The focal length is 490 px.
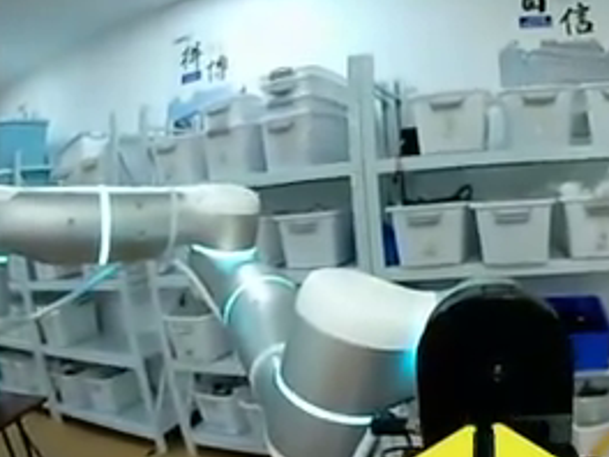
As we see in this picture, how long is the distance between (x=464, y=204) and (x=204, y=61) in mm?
1932

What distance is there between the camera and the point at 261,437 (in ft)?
7.313

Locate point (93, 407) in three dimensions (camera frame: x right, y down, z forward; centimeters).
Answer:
(-150.0, 109.2, 288.8)

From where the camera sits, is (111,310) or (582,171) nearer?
(582,171)

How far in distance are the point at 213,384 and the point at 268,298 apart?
226.5 cm

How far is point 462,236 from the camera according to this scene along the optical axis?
1688 millimetres

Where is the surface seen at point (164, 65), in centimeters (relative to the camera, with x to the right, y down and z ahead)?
(-97.4, -101.9, 297.9)

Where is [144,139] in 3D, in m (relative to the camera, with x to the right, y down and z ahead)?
(-0.863, -0.448, 2.427)

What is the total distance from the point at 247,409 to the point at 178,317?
1.780 ft

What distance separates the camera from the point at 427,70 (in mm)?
2264

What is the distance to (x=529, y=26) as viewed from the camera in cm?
203.3

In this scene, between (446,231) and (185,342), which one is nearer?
(446,231)

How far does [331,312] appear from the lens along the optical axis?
0.340 metres

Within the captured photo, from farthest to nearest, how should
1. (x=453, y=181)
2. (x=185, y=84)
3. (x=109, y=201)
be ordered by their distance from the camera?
1. (x=185, y=84)
2. (x=453, y=181)
3. (x=109, y=201)

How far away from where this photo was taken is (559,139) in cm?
158.0

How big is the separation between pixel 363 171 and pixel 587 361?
1.115 m

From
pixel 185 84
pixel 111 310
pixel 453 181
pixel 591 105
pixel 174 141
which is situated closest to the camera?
pixel 591 105

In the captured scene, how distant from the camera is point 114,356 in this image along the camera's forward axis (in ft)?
8.617

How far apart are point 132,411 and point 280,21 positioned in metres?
2.420

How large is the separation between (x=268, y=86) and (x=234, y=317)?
5.482ft

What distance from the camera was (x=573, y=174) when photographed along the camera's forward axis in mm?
1871

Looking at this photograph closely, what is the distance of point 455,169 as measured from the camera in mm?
2115

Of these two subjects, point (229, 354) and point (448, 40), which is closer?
point (448, 40)
